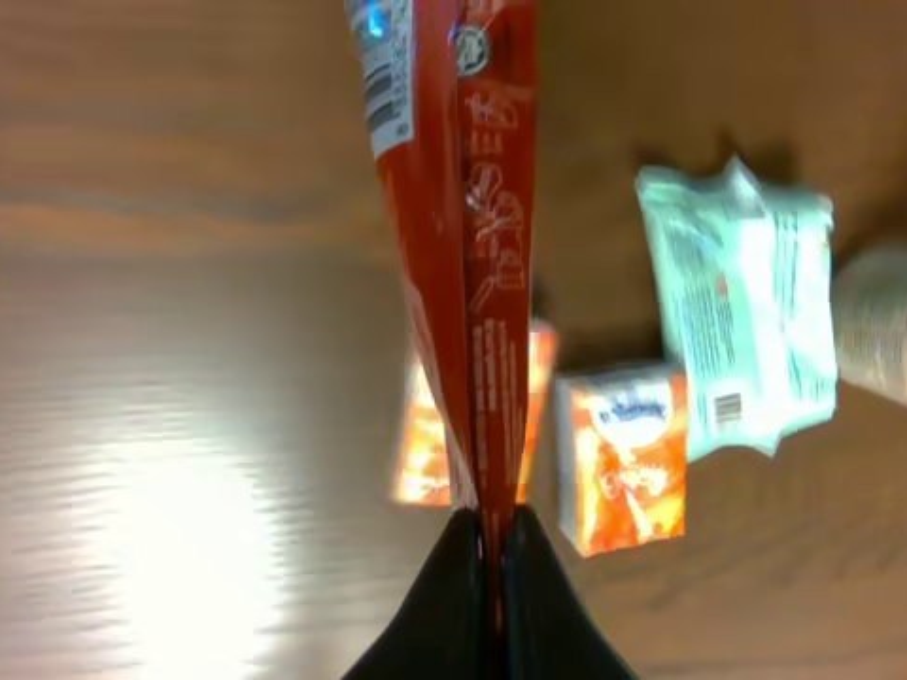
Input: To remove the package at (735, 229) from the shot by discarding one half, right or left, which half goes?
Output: right
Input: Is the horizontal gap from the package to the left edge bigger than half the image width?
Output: yes
